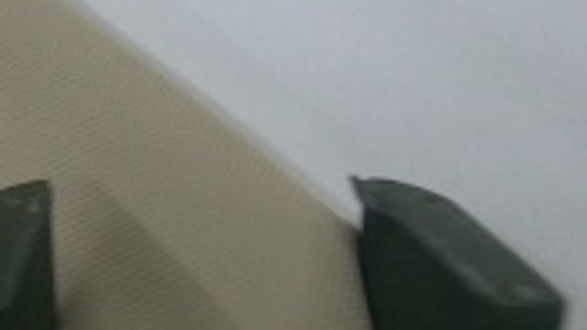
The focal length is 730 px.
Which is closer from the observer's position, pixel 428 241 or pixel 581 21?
pixel 428 241

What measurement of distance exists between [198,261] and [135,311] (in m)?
0.01

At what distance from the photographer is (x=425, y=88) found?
0.517ft

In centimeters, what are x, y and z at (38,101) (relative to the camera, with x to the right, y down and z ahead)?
(-5.3, -1.4, 14.7)

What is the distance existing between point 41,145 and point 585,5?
0.378 feet

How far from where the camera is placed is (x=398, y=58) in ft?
0.53

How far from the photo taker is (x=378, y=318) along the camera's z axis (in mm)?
102

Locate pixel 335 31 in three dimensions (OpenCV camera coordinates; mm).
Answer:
(8, -29, 167)

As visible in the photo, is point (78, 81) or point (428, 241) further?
point (78, 81)

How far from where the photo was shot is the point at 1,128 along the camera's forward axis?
147 mm

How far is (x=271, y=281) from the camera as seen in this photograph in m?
0.11

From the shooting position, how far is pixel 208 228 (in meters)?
0.11

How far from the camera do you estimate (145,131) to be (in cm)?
13.3

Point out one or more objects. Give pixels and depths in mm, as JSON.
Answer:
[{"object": "cloth", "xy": [185, 291], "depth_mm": 106}]

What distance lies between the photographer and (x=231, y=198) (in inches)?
4.69

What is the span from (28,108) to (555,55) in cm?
10.8

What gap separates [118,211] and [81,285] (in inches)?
0.54
